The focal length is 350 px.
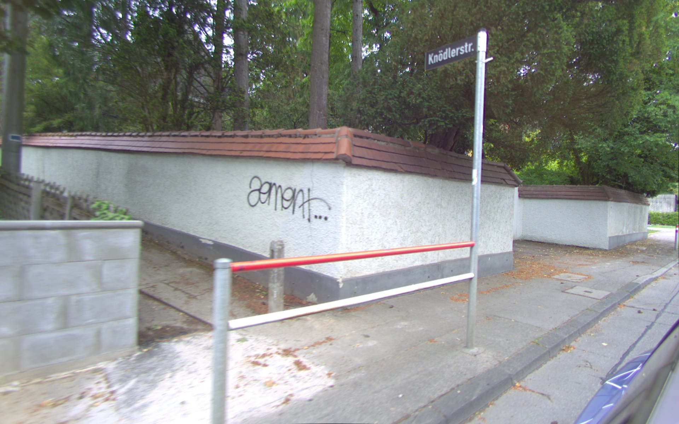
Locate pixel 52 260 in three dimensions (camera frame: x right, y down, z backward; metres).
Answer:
(-2.17, 0.39, -2.69)

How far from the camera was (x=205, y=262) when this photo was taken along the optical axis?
19.8 feet

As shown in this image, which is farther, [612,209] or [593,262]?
[612,209]

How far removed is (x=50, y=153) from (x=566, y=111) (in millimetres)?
14535

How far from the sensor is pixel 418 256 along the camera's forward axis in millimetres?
5434

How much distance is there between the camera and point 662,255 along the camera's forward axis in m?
11.5

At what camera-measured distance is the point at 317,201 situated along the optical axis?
182 inches

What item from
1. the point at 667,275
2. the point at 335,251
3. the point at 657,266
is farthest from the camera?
the point at 657,266

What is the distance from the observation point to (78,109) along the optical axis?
1091cm

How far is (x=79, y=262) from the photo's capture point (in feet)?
9.12

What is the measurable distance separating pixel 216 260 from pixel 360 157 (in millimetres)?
3111

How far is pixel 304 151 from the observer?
468 cm

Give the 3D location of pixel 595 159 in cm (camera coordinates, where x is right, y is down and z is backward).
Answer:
(1210, -215, -1632)

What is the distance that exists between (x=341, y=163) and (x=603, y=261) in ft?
30.1

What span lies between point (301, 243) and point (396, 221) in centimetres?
139

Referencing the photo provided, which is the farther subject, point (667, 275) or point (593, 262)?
point (593, 262)

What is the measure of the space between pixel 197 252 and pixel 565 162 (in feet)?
61.8

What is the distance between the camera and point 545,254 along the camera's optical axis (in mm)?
10309

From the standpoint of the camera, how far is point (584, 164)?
703 inches

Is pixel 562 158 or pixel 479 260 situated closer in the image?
pixel 479 260

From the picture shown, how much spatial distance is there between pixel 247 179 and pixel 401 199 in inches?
93.4

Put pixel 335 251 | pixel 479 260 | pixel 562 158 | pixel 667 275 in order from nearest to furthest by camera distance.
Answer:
pixel 335 251, pixel 479 260, pixel 667 275, pixel 562 158

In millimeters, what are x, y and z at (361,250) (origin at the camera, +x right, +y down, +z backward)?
(351, 538, -4622)
